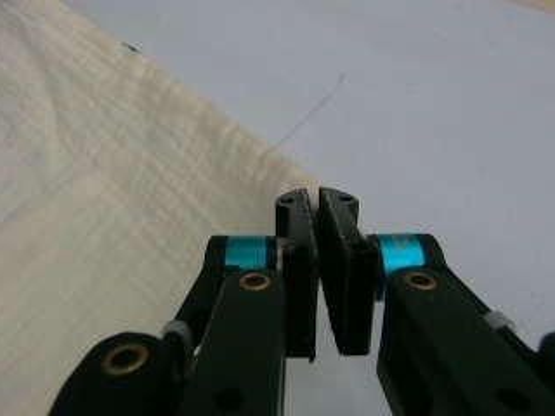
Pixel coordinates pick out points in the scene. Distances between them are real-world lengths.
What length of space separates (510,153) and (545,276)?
59mm

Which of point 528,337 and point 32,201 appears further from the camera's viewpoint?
point 32,201

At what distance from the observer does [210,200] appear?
0.537 ft

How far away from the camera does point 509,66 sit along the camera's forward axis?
0.200 meters

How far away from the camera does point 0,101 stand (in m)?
0.238

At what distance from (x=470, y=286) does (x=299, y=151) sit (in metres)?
0.096

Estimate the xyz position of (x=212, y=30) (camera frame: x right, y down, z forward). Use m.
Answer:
(-0.043, -0.118, 0.248)

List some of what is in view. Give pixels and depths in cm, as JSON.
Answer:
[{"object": "cloth", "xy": [37, 215], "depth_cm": 18.6}]

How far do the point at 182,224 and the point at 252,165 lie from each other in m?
0.048

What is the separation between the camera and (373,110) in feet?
0.641

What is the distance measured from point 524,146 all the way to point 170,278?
0.171 meters

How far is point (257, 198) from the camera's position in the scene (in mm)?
146

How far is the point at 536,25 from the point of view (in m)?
0.214

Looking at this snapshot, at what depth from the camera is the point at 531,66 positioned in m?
0.198

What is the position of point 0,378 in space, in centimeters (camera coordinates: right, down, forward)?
(-11.0, 6.8, 14.7)

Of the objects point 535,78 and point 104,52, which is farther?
point 104,52

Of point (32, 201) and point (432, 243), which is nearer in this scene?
point (432, 243)

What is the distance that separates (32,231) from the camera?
182 mm
